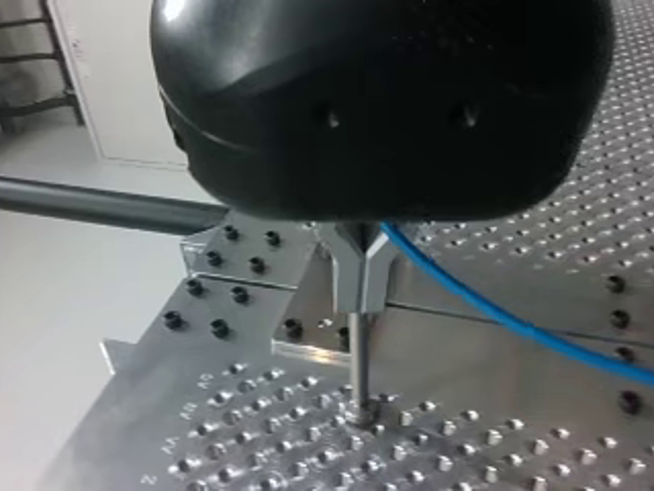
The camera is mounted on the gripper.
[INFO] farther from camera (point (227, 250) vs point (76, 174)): point (76, 174)
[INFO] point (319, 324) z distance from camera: 0.3 metres
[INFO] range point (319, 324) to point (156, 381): 0.1 metres
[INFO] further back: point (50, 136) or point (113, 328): point (50, 136)
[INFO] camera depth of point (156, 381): 0.3 metres
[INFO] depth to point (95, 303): 1.4 metres
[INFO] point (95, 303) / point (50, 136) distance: 0.9 metres
